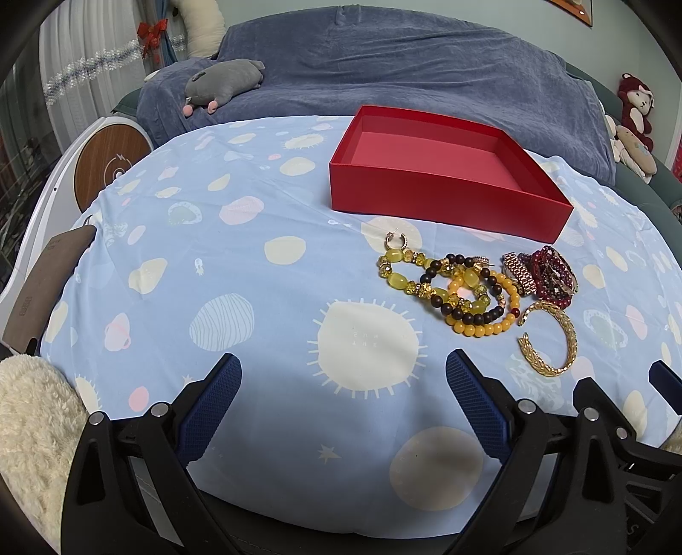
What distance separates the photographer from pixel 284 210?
0.796ft

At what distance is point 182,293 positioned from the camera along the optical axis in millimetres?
178

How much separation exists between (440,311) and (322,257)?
3.76 inches

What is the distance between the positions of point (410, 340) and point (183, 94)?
1.310m

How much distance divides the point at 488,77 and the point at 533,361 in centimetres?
136.6

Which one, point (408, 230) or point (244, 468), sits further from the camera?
point (408, 230)

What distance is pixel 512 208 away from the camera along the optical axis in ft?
0.639

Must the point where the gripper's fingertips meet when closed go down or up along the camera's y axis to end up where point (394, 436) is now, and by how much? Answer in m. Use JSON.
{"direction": "down", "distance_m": 0.047}

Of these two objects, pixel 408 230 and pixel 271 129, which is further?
pixel 271 129

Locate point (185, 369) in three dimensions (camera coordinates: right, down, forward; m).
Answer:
(-0.100, 0.058, 0.139)

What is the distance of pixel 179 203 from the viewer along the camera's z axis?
0.266m

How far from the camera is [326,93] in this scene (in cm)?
84.0

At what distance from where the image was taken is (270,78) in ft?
3.478

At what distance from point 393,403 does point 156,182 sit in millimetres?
434

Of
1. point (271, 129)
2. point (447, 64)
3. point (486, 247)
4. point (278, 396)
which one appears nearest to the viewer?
point (278, 396)

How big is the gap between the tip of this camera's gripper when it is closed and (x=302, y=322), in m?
0.041

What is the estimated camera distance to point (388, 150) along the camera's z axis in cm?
33.5

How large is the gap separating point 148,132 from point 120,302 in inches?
45.90

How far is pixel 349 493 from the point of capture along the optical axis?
9.6 cm

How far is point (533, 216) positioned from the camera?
194 mm

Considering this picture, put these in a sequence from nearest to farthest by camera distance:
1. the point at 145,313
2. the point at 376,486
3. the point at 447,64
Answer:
the point at 376,486 → the point at 145,313 → the point at 447,64

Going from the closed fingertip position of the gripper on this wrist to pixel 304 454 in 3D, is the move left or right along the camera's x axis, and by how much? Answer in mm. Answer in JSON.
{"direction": "left", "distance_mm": 18}

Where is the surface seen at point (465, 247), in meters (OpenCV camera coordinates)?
(0.106, -0.026, 0.206)

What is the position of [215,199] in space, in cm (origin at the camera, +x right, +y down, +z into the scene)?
(-14.3, -8.9, 26.5)

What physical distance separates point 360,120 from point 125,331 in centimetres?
40.1

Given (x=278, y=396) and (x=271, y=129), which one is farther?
(x=271, y=129)

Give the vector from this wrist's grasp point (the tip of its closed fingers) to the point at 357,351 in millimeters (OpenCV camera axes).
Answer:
(10, 9, 19)
